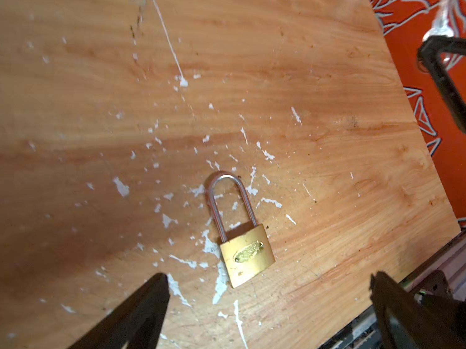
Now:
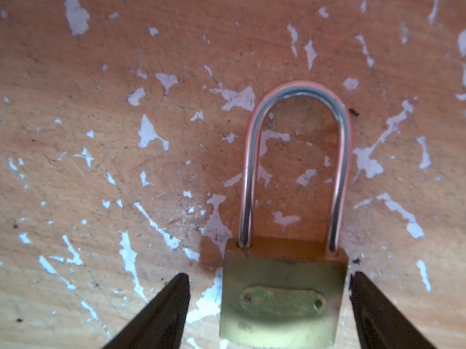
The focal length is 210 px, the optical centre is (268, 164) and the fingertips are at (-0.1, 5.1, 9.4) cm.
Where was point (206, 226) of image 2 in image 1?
[205, 247]
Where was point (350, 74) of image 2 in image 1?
[232, 166]
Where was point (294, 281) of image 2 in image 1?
[248, 240]
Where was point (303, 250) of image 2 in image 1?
[246, 230]
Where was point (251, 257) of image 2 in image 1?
[230, 241]
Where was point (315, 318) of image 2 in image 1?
[262, 251]
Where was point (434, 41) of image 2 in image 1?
[251, 148]
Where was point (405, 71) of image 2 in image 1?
[247, 158]
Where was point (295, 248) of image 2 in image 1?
[244, 231]
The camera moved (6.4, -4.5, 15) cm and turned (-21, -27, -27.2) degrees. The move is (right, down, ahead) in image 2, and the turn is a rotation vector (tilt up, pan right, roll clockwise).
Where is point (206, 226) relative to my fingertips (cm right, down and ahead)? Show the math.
Same point in image 1: (205, 247)
Lens distortion: small
With the camera's turn undone = (205, 247) rotated by (21, 27, 27.2) degrees = (294, 154)
Shift in x = 294 − 206 = 88 px
Pixels from centre = 294 − 268 = 26 px
Depth = (focal length × move right − pixels from centre × move ahead) ÷ shift = (210 × 6.4 − 26 × 15) ÷ 88 = (1344 − 390) ÷ 88 = 954 ÷ 88 = 10.8 cm
Right of the camera ≈ -3.2 cm
Down from the camera ≈ 3.0 cm
Offset = (right, down, depth) − fingertips = (-3.2, 3.0, 10.8) − (-0.1, 5.1, 9.4) = (-3.1, -2.1, 1.4) cm
Would the fingertips close on that exact spot? no
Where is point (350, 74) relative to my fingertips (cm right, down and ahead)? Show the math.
Same point in image 1: (232, 166)
Lens distortion: small, but non-square pixels can throw off triangulation
Depth by eye ≈ 9.3 cm
Right of the camera ≈ 3.7 cm
Down from the camera ≈ -3.7 cm
Offset = (right, down, depth) − fingertips = (3.7, -3.7, 9.3) − (-0.1, 5.1, 9.4) = (3.8, -8.8, -0.1) cm
Would the fingertips close on that exact spot? no
